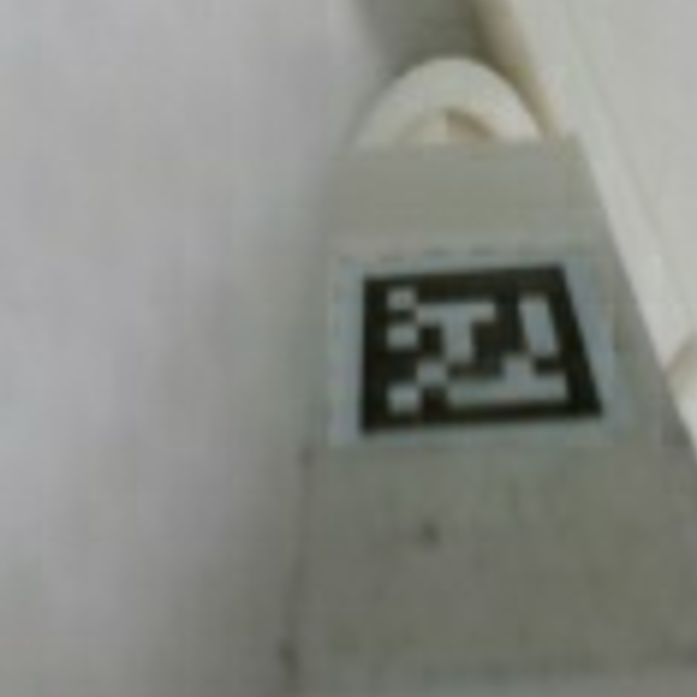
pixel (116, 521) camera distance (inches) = 6
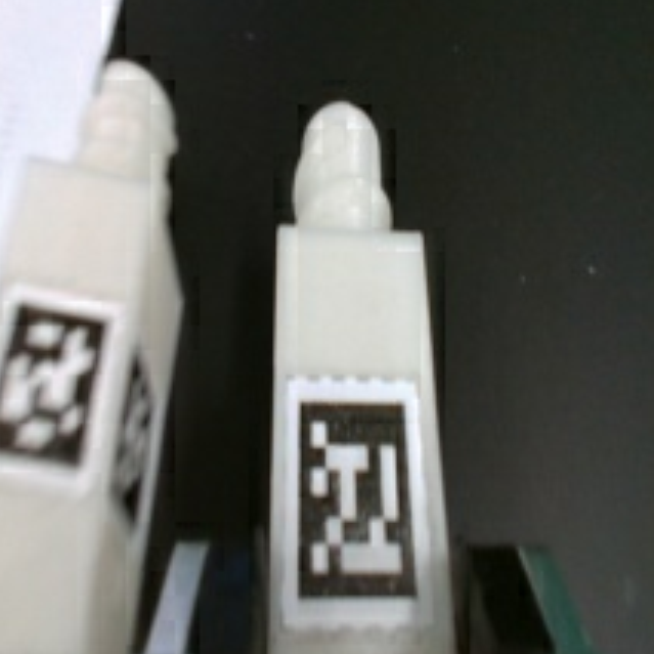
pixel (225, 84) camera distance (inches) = 6
